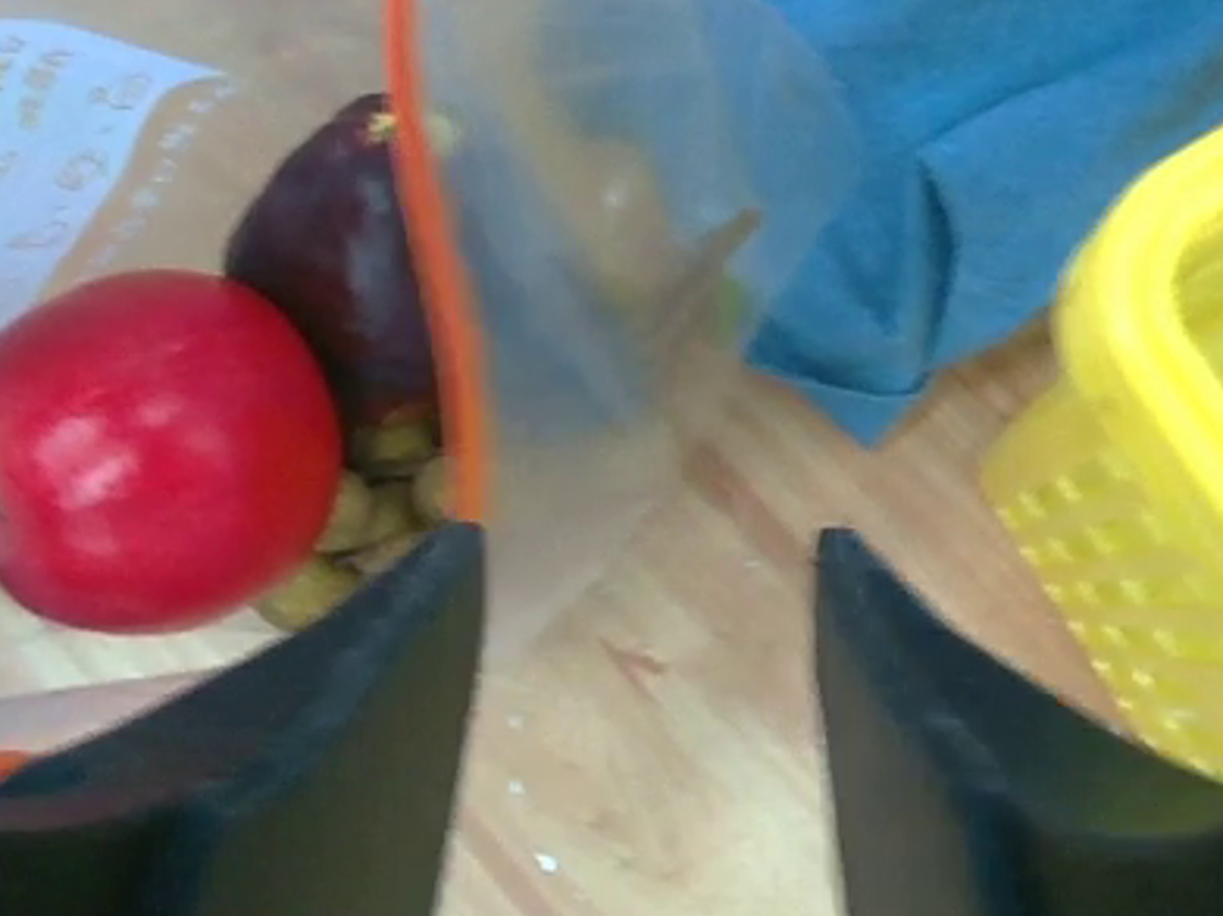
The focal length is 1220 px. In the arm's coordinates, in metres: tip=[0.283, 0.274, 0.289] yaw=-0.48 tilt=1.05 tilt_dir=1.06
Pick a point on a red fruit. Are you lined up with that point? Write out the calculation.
Red fruit: pixel (148, 451)
Where the gripper would land if lowered vertically: (640, 601)
Gap right in the picture ≈ -0.097 m
Gap up in the picture ≈ 0.025 m
Picture right, in the arm's axes = (cos(yaw), sin(yaw)) = (cos(-0.48), sin(-0.48)) = (0.887, -0.462)
Picture up, in the arm's axes = (-sin(yaw), cos(yaw)) = (0.462, 0.887)
Move = gap right × picture right + gap up × picture up = -0.097 × (0.887, -0.462) + 0.025 × (0.462, 0.887) = (-0.074, 0.067) m
Goal = tip + move = (0.283, 0.274) + (-0.074, 0.067) = (0.209, 0.341) m
Distance to move = √((-0.074)² + 0.067²) = 0.100 m
Lined up (within 0.02 m)? 0.100 ≥ 0.02, so no
